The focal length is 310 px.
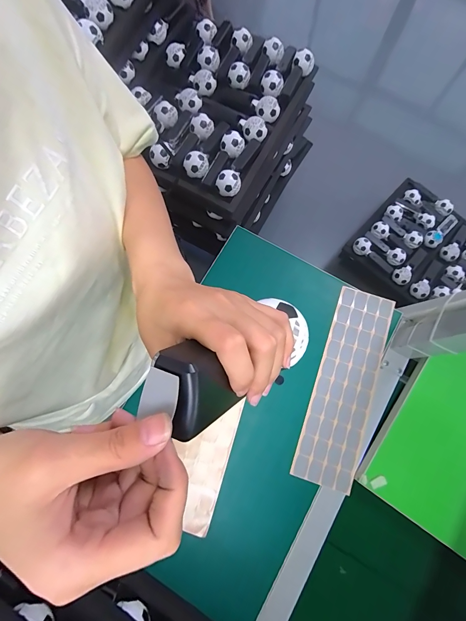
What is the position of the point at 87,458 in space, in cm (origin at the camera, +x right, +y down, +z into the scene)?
(-6.2, 6.3, 13.4)

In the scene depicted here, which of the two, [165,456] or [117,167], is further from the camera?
[117,167]

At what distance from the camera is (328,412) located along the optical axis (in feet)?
1.76

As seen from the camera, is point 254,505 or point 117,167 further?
point 254,505

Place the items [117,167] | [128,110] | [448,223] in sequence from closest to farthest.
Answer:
[117,167] → [128,110] → [448,223]

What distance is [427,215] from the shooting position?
1.17 m

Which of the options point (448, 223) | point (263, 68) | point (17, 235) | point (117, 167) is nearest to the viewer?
point (17, 235)

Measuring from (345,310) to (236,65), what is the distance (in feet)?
2.49

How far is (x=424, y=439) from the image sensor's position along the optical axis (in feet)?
1.64

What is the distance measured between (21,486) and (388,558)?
58.8 centimetres

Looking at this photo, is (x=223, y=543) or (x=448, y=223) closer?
(x=223, y=543)

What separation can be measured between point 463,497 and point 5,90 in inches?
27.49

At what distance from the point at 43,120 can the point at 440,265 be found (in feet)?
4.26

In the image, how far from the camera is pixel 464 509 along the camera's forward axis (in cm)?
47.6

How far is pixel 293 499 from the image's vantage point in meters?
0.51

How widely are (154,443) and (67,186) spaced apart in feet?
0.58

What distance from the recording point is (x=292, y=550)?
1.586 feet

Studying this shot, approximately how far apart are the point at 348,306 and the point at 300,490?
1.061 ft

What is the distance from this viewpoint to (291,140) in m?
1.05

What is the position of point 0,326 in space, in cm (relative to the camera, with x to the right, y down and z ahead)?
(-15.1, 1.0, 20.4)

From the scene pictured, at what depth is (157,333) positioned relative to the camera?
209 mm

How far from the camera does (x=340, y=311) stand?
22.76 inches

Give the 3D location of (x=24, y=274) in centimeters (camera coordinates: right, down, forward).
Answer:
(-14.1, -2.4, 21.2)
